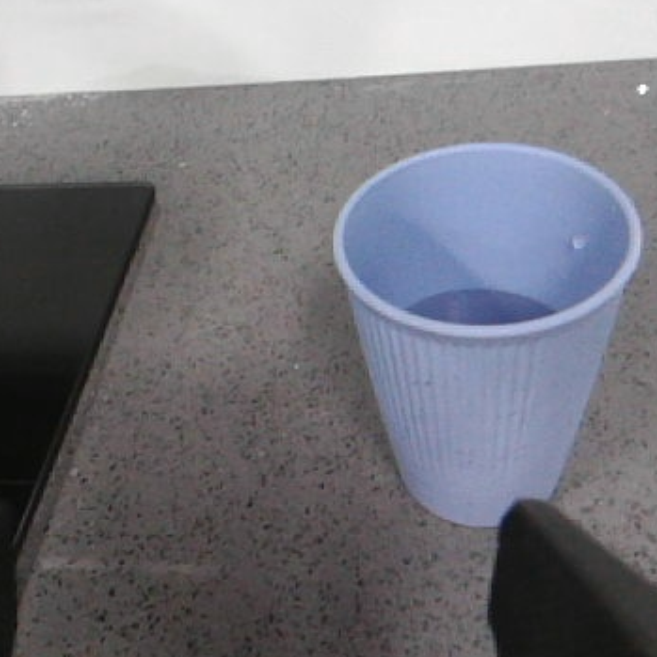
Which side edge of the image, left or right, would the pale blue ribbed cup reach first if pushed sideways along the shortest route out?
right
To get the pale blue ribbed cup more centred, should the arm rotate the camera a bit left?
no
